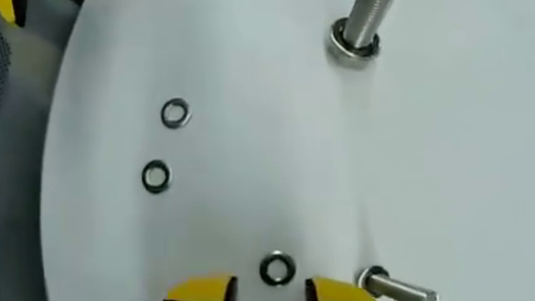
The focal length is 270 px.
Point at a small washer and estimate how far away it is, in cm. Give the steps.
Position in the image: (277, 258)
Edges: (260, 268), (295, 268)
Size in pixels = 295 - 260 = 35 px
Real size ~ 1.8 cm
Depth = focal length * real size / size in pixels = 270 * 1.8 / 35 = 13.9 cm
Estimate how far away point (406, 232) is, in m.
0.14
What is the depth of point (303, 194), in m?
0.14
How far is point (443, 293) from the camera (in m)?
0.13
